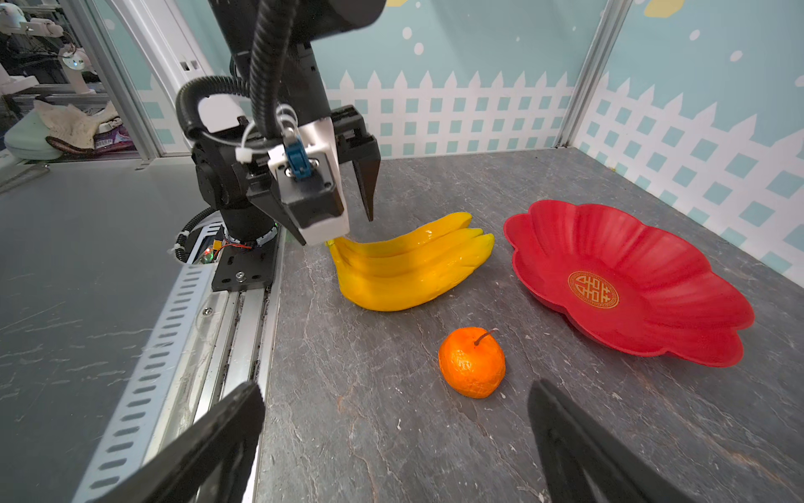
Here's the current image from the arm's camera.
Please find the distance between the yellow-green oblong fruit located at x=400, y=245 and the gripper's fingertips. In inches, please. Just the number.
11
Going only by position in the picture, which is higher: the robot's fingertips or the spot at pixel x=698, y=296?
the spot at pixel x=698, y=296
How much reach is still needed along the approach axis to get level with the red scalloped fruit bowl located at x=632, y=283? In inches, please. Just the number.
10
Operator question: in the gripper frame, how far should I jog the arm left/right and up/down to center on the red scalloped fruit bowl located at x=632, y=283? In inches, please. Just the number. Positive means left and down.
(-13, 5)
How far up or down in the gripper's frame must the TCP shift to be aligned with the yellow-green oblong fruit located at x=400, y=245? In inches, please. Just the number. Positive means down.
3
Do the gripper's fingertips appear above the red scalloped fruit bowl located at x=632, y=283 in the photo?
no
